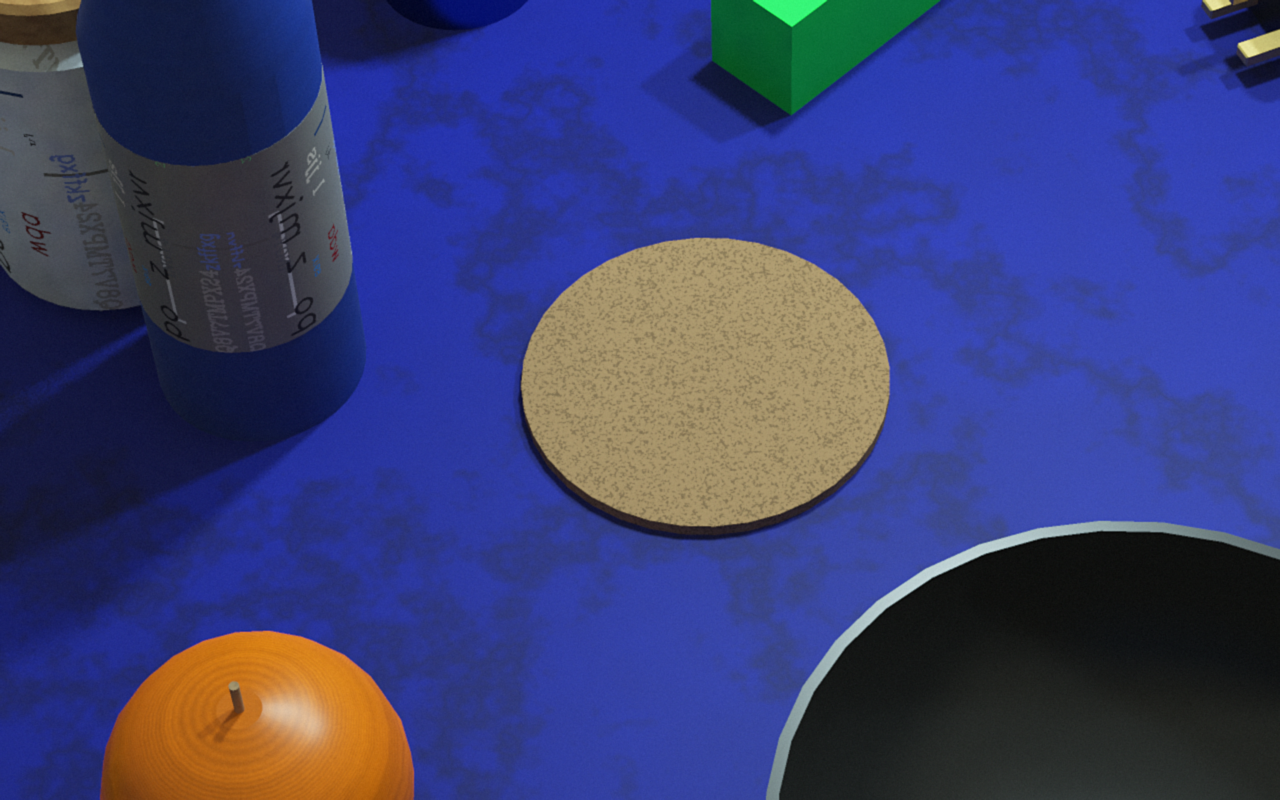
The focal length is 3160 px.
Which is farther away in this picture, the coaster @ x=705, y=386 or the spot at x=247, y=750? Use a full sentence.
For the coaster @ x=705, y=386 versus the spot at x=247, y=750, the deeper object is the coaster @ x=705, y=386.
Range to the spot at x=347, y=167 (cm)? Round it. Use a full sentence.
The camera's distance to the spot at x=347, y=167 comes out to 95 centimeters.
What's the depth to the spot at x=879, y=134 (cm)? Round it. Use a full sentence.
The spot at x=879, y=134 appears at a camera distance of 96 centimeters.
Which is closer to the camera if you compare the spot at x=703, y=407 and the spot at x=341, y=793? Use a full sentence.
Of the spot at x=703, y=407 and the spot at x=341, y=793, the one in front from the camera's view is the spot at x=341, y=793.
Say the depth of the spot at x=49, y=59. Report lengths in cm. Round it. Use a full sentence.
Relative to the camera, the spot at x=49, y=59 sits at a depth of 84 centimeters.
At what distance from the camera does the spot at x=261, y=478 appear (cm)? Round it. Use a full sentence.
The estimated depth of the spot at x=261, y=478 from the camera is 88 centimeters.
